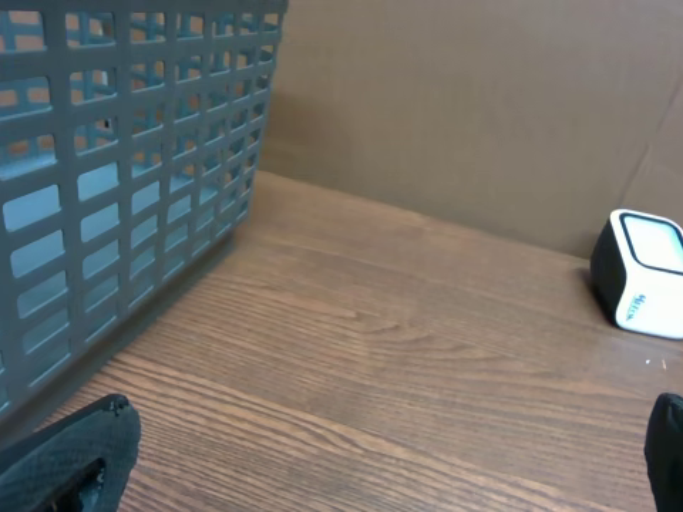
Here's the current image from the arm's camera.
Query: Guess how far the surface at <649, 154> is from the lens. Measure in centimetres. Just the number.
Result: 51.5
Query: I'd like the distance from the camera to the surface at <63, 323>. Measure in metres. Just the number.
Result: 0.255
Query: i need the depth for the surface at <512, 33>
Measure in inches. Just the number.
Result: 20.2
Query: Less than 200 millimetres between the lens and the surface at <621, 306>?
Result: no
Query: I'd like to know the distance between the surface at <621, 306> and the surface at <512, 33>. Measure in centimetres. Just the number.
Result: 32.8
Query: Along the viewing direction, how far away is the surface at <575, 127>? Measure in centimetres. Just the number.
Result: 53.1
